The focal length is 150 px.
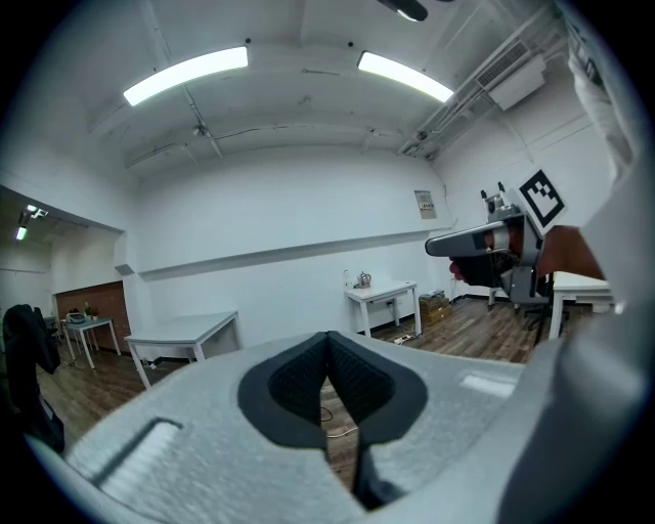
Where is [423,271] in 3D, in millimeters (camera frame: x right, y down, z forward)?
(1724, 241, 2508)

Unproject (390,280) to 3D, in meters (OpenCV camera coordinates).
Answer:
(0.989, 0.353, 2.298)

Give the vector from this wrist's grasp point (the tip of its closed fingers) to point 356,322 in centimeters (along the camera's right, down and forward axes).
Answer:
(44.0, 92.4, 210.2)

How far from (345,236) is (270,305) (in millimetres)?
1411

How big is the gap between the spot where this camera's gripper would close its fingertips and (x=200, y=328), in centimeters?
179.8

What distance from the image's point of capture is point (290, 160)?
207.9cm

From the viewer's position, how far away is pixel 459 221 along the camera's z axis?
2497 mm

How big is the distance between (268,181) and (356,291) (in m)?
1.96

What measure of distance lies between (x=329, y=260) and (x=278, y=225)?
84.5 cm

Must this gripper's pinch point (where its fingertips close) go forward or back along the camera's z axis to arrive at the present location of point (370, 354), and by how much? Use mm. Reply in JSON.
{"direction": "back", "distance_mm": 34}

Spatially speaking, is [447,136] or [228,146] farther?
[447,136]

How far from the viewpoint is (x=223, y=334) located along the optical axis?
184.7 centimetres

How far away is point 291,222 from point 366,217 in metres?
1.11

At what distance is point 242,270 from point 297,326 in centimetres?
110.0

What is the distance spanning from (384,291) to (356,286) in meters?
0.57

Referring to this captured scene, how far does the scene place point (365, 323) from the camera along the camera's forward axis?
65.14 inches

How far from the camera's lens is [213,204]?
5.941ft

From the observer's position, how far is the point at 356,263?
2286mm

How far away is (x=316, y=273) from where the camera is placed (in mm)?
2164

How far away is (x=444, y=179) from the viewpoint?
2.59m

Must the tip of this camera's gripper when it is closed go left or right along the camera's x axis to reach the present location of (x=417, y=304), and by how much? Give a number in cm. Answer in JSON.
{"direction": "right", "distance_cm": 116.4}

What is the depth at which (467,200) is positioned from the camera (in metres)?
2.21

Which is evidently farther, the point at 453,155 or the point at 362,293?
the point at 453,155

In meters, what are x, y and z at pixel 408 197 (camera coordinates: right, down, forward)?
(1.450, -1.089, 2.452)
